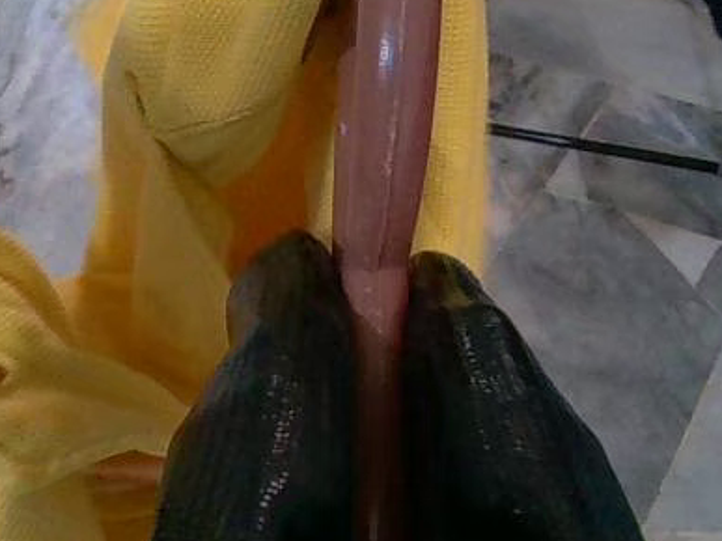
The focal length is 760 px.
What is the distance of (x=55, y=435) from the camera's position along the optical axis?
12.2cm

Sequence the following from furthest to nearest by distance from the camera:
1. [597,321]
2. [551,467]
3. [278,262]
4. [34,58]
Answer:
[34,58], [597,321], [278,262], [551,467]

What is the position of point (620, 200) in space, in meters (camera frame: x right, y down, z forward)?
(0.376, -0.103, 1.130)

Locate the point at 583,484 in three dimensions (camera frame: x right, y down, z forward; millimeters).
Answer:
(18, 17, 62)

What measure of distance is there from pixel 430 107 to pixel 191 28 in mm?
40

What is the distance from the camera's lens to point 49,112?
116.0 cm

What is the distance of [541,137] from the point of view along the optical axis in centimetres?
120.2

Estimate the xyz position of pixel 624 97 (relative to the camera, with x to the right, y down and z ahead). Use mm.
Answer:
(431, -285, 1272)

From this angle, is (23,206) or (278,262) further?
(23,206)

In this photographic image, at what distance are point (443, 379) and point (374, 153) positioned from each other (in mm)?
28

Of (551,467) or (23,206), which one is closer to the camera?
(551,467)

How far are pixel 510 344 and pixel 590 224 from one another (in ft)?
3.517

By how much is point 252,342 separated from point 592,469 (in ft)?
0.104

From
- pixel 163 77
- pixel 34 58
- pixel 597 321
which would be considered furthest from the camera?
pixel 34 58

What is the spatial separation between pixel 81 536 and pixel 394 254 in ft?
0.299

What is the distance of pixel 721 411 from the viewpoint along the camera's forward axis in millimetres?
936

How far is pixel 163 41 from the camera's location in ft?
0.359

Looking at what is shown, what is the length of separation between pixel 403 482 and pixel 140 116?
2.93 inches

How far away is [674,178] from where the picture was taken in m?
1.167

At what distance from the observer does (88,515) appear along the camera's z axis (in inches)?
5.39

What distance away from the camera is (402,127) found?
8.6 centimetres

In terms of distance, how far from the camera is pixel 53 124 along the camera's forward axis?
1146 mm

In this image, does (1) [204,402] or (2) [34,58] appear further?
(2) [34,58]
